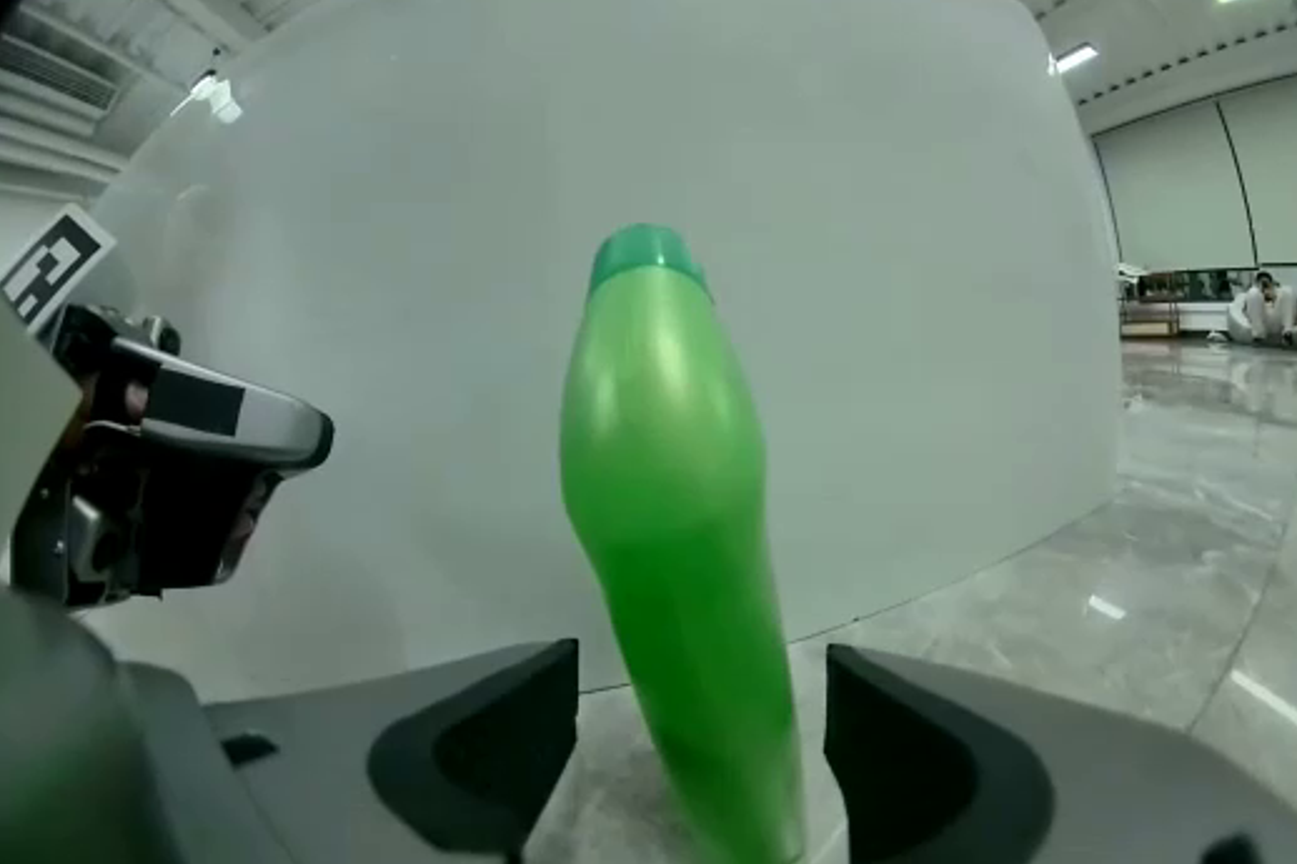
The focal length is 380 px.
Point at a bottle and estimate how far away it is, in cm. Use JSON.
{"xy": [659, 452], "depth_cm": 6.0}
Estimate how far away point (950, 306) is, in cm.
21.8
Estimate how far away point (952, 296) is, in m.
0.217
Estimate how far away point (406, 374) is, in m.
0.175
